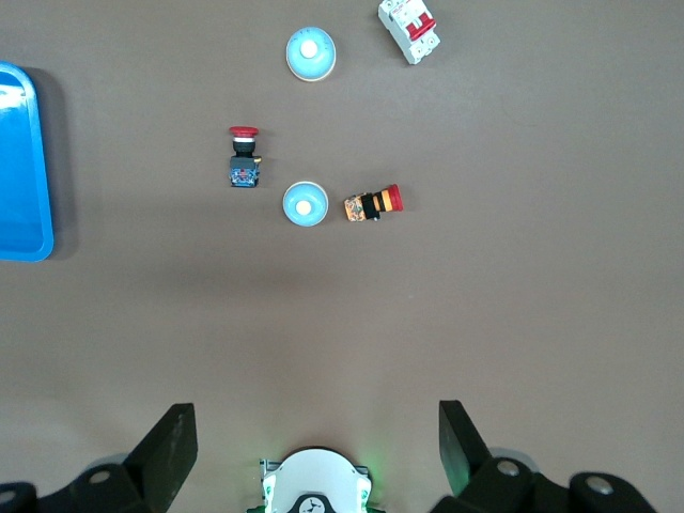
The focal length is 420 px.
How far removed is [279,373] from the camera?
2.198 feet

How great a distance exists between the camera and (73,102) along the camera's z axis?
55.3cm

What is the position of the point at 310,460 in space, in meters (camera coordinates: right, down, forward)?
(-0.057, 0.337, 0.687)

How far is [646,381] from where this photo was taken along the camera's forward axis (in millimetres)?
669

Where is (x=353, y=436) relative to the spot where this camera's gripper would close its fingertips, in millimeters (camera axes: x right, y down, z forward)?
(26, 245, 539)

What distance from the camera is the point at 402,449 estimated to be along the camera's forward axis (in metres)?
0.71

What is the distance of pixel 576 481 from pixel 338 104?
52.9cm

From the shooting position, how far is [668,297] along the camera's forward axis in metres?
0.63

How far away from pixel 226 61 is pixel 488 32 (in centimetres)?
34.3

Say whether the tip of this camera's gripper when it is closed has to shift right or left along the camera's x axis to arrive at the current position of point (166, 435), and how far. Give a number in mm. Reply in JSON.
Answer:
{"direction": "left", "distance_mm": 43}

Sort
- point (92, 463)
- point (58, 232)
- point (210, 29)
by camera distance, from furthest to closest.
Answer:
point (92, 463) > point (58, 232) > point (210, 29)

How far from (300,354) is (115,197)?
0.36m

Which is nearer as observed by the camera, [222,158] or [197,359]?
[222,158]

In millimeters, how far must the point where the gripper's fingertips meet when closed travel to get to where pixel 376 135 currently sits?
465

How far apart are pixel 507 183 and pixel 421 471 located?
0.51m

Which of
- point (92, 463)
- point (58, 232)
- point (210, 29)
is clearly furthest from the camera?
point (92, 463)

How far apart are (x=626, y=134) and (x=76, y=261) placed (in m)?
0.81

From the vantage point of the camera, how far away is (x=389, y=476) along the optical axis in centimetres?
72.6

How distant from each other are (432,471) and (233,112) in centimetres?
67.0

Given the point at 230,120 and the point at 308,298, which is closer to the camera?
the point at 230,120

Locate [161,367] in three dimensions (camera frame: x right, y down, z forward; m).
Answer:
(-0.296, 0.177, 0.667)

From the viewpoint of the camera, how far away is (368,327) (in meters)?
0.65

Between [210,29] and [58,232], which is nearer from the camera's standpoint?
[210,29]

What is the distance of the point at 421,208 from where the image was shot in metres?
0.59

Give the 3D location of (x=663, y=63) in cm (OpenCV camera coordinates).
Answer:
(41.5, -25.3, 53.4)

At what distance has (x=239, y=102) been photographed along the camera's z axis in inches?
21.80

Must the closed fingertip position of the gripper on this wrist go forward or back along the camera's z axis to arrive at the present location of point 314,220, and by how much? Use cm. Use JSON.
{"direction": "forward", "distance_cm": 40.3}
